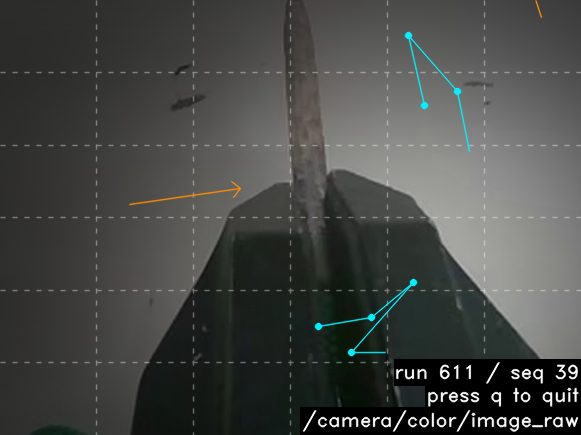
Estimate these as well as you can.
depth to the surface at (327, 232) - 4 inches
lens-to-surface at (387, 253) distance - 3 inches
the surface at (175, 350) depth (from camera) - 3 inches
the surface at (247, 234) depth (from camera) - 3 inches
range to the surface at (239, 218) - 3 inches
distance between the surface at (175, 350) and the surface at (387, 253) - 1 inch
